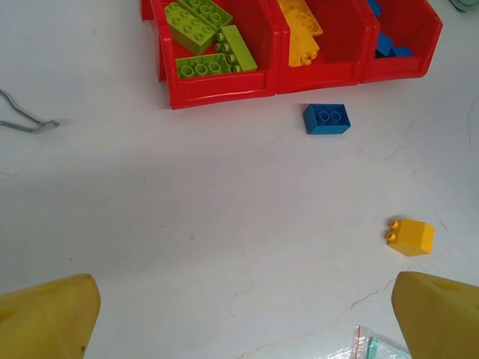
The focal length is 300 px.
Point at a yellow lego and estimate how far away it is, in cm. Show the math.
Position in the image: (412, 237)
Opposite edges: (406, 255), (412, 221)
Span in the image = sqrt((412 - 406)**2 + (255 - 221)**2) = 35 px
Actual span ~ 3.9 cm
Depth = focal length * actual span / span in the image = 300 * 3.9 / 35 = 33.4 cm
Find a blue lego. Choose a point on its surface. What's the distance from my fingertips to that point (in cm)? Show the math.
Where the fingertips would meet: at (244, 288), depth ~ 9.4 cm
Blue lego: at (323, 119), depth ~ 35.3 cm
Ahead = object depth - fingertip depth = 35.3 - 9.4 = 25.9 cm
Right of the fingertips ~ 9.9 cm
Down from the fingertips ~ -10.7 cm
Straight-line distance = sqrt(ahead**2 + right**2 + down**2) = sqrt(25.9**2 + 9.9**2 + (-10.7)**2) = 29.7 cm
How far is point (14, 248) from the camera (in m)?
0.241
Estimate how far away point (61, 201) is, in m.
0.262
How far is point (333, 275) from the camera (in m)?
0.305
